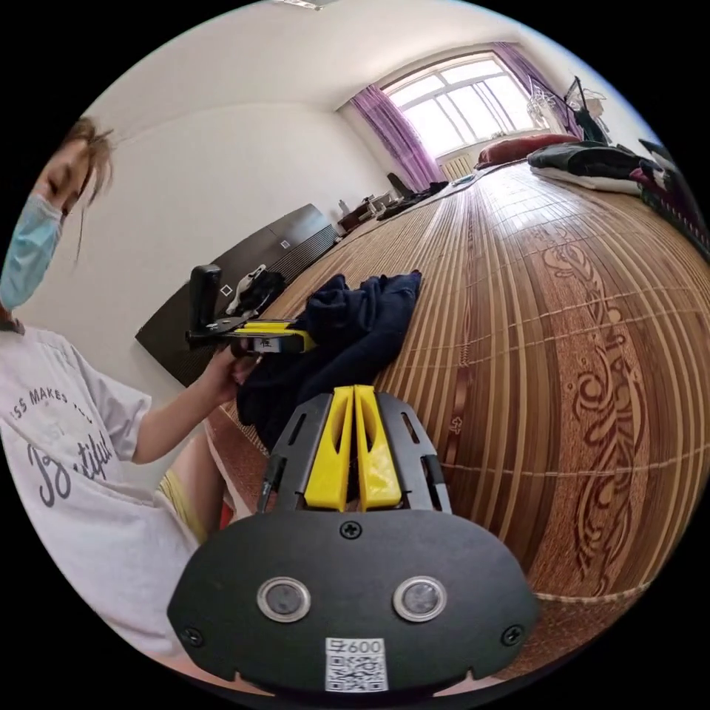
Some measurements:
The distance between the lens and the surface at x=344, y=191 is 249 cm.
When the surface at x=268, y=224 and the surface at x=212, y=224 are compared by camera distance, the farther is the surface at x=268, y=224.
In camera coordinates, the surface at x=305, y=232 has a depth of 203 cm.
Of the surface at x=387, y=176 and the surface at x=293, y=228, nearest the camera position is the surface at x=293, y=228.
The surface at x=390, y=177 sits 319 cm from the camera.
